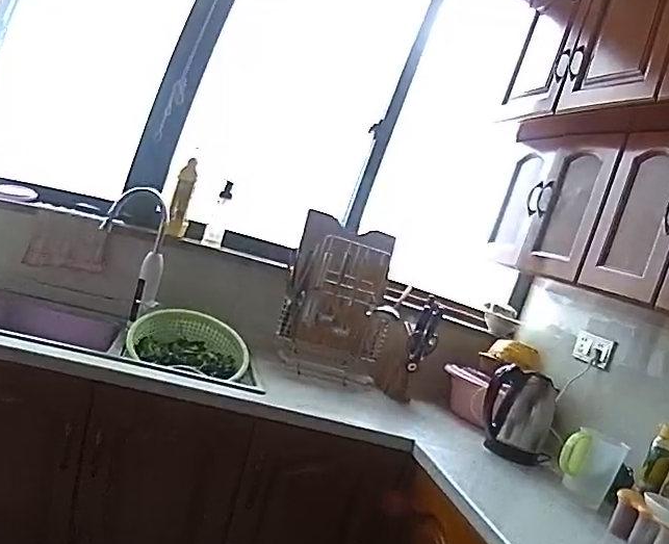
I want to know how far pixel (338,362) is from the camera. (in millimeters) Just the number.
1895
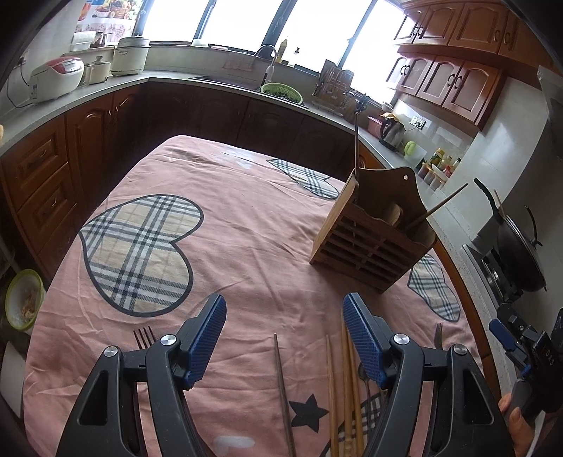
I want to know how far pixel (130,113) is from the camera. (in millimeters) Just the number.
965
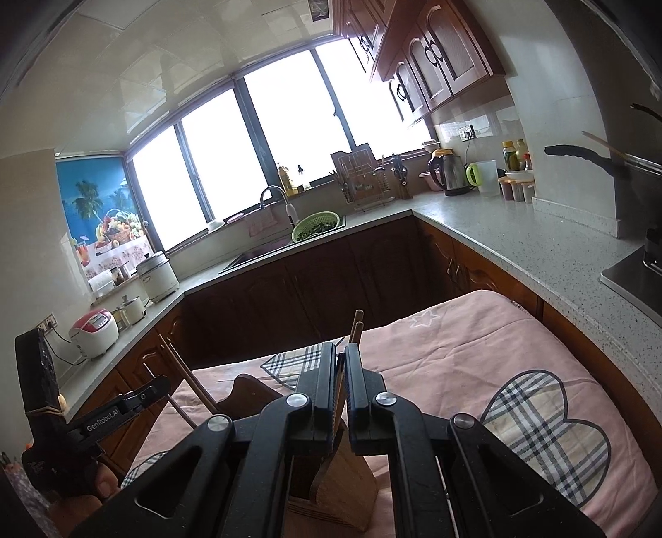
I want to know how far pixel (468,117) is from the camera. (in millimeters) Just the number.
1170
